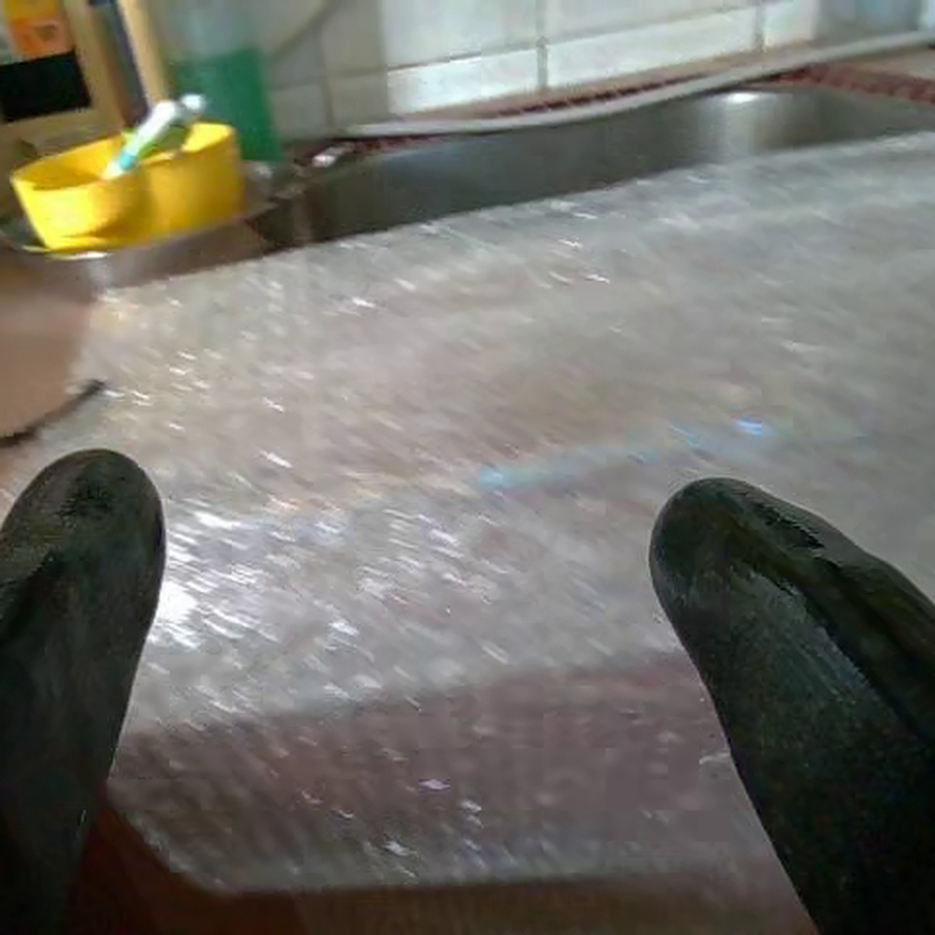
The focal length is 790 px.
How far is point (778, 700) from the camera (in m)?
0.08
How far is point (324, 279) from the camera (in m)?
0.31
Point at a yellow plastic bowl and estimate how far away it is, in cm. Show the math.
Position in the image: (189, 189)
Opposite edges: (25, 210), (239, 167)
Apparent size = √((239 - 25)² + (210 - 167)²) = 218 px
Physical size ≈ 10.5 cm
Depth = focal length · physical size / apparent size = 790 · 10.5 / 218 = 38.1 cm
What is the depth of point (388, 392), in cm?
23.4
